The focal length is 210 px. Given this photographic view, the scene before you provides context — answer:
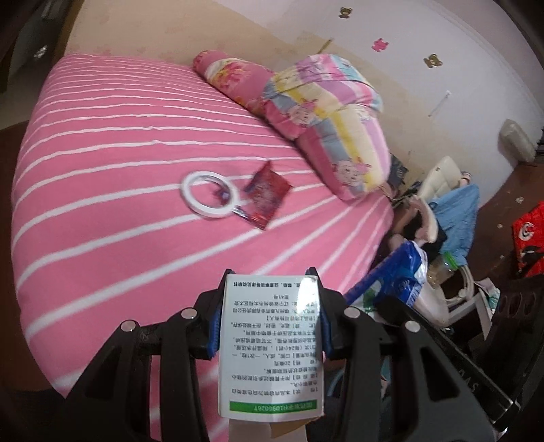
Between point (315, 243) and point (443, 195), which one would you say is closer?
point (315, 243)

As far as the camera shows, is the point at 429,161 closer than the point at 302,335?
No

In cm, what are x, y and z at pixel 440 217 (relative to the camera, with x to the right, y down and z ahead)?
(103.1, -2.8, 96.4)

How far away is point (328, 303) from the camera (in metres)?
0.087

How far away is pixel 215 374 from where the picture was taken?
7.13 inches

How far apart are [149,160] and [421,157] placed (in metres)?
1.915

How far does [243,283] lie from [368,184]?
68.5 centimetres

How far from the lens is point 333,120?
2.152 feet

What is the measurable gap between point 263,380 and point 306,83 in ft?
2.674

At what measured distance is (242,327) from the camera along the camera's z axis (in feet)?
0.262

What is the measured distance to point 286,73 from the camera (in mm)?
665

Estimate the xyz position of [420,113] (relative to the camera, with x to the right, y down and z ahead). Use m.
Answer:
(1.300, -0.939, 1.284)

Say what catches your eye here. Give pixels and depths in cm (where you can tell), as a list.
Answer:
- pink pillow (231, 75): 81.9 cm
- red bag (529, 231)
- pink striped bed (119, 204): 24.0 cm
- tissue packet (394, 275): 12.5 cm
- white printed box (270, 347): 7.5 cm
- red snack wrapper (267, 194): 38.5 cm

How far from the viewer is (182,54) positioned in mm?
1124

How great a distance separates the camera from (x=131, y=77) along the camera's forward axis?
51.4 centimetres

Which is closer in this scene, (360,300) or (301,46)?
(360,300)

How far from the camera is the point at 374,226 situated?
0.745m

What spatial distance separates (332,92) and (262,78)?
14.80 inches
